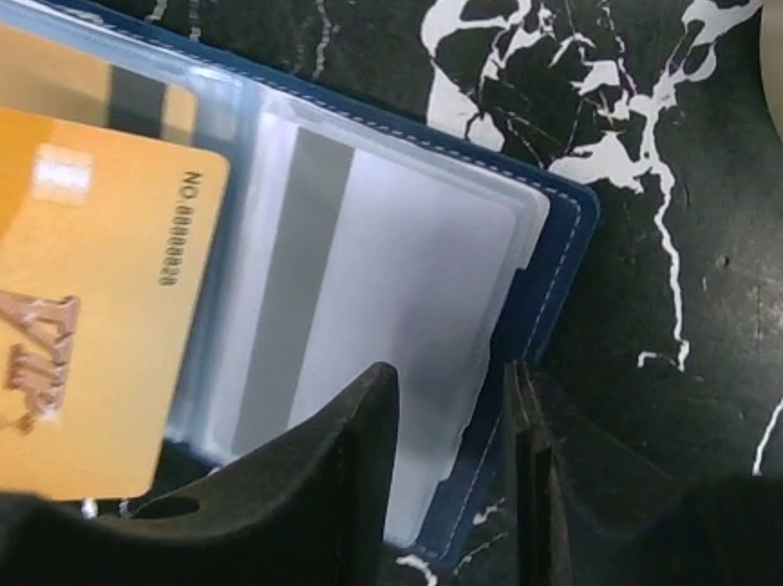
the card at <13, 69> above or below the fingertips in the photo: above
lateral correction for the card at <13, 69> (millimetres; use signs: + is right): -92
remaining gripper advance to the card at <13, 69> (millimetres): 51
